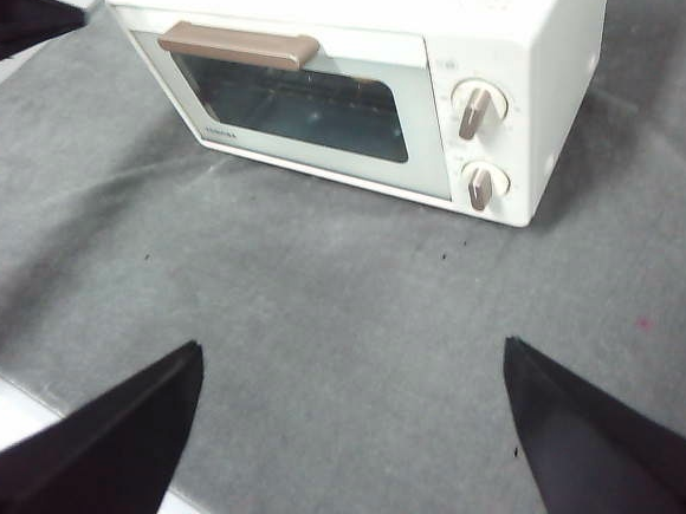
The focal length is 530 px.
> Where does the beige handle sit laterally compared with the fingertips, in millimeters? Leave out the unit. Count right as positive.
-60
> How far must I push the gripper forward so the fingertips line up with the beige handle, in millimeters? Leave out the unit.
284
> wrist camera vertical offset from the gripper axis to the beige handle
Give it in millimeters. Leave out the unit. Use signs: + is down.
-54
